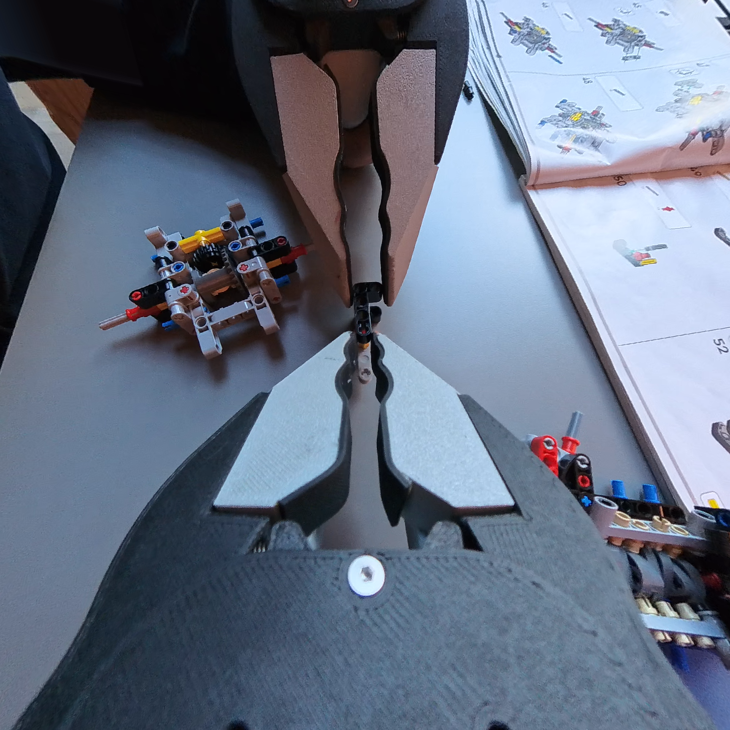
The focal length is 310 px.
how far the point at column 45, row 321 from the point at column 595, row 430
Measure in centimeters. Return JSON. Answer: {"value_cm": 32.0}
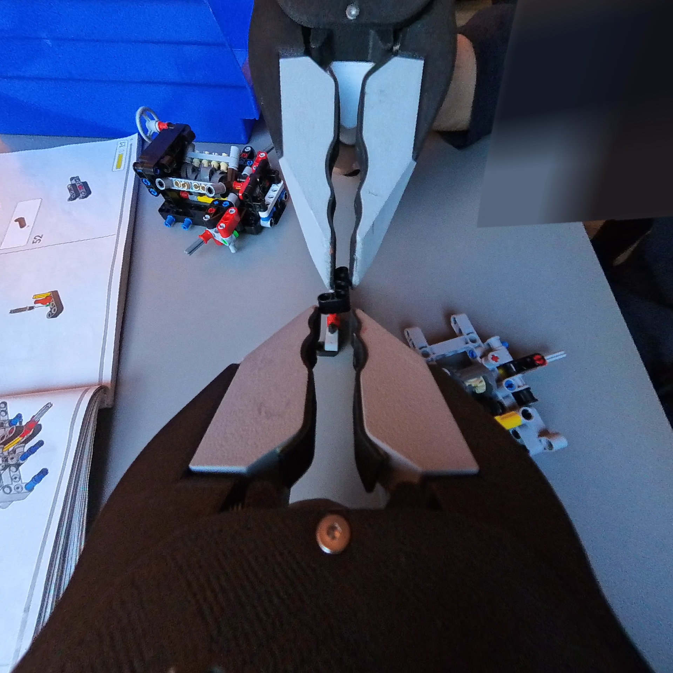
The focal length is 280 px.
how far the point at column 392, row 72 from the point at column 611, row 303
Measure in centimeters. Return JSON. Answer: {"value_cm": 20.9}
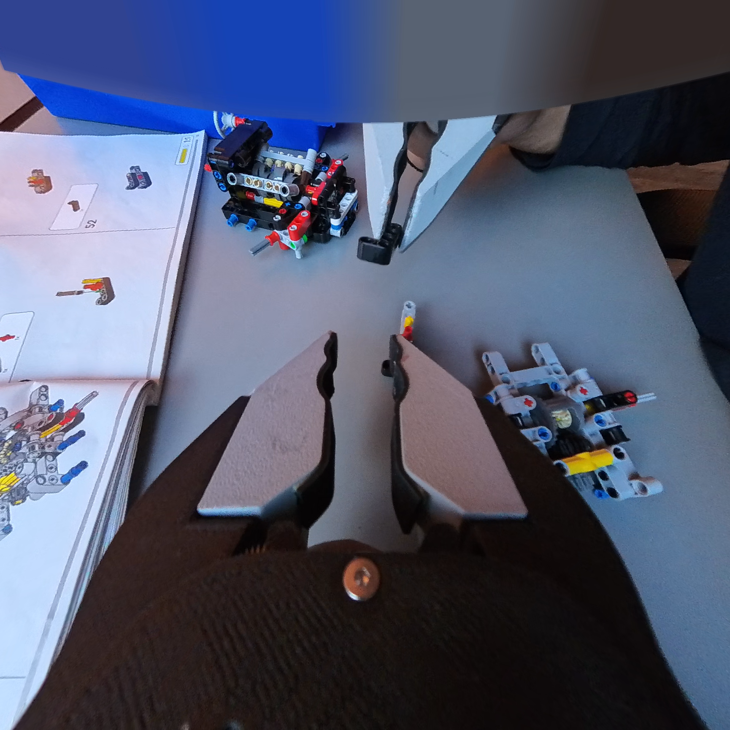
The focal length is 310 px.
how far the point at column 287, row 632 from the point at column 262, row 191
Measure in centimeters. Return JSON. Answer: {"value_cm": 25.8}
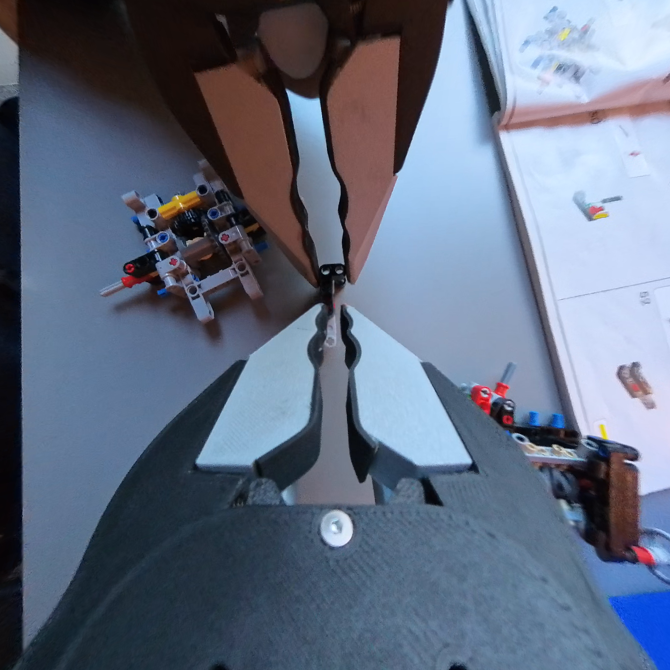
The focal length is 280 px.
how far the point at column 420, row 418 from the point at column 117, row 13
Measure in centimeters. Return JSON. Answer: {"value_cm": 33.1}
